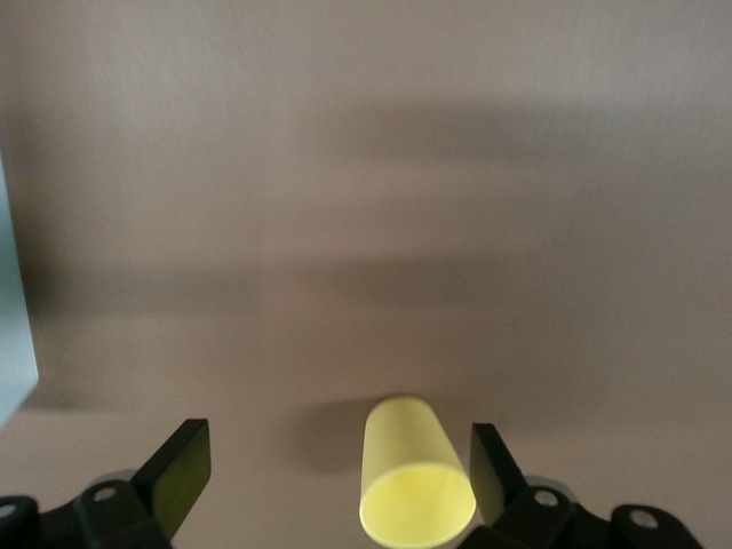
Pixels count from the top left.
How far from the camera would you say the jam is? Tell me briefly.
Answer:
This photo doesn't show any jam.
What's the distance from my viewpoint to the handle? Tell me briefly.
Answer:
I can't find the handle in this picture.
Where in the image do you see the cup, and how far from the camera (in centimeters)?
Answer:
(413, 480), 32.9 cm
